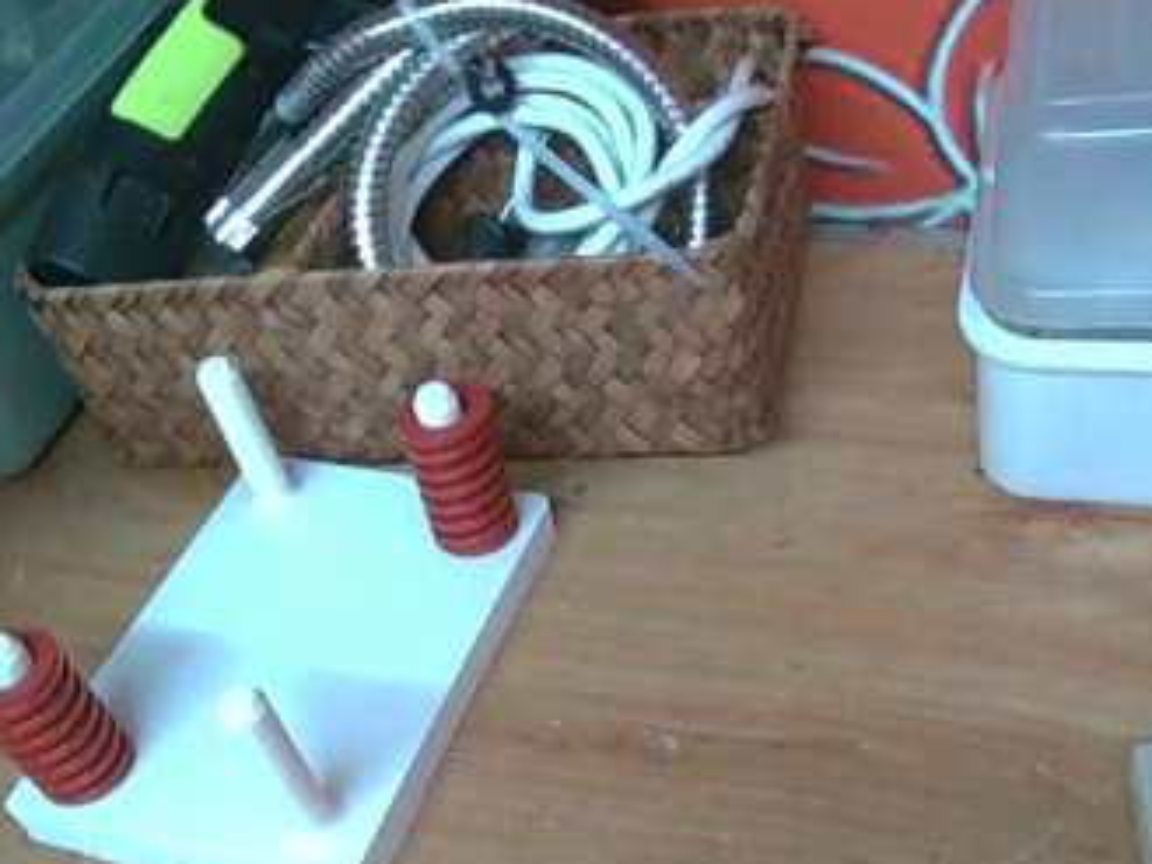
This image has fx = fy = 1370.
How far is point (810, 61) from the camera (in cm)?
56.1
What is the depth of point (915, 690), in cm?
41.2
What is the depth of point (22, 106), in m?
0.490
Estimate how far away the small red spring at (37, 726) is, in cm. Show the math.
Actual size ≈ 2.7 cm
Edge pixels: (7, 750), (87, 687)
Size in pixels = √((87 - 7)² + (750 - 687)²) = 102 px
Distance from the camera = focal length · actual size / size in pixels = 1370 · 2.7 / 102 = 36.3 cm
